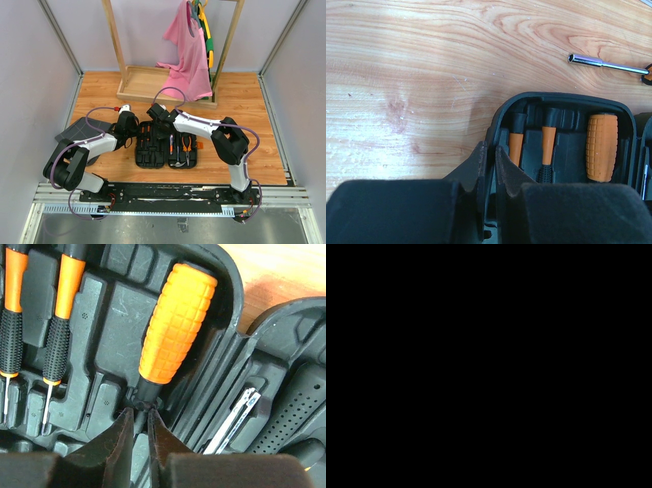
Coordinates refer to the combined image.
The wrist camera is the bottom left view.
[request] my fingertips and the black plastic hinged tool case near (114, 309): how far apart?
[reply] 6.6 centimetres
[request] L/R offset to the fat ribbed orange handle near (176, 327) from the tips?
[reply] Right: 1.9 centimetres
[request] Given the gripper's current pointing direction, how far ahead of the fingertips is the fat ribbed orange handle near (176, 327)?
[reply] 1.1 centimetres
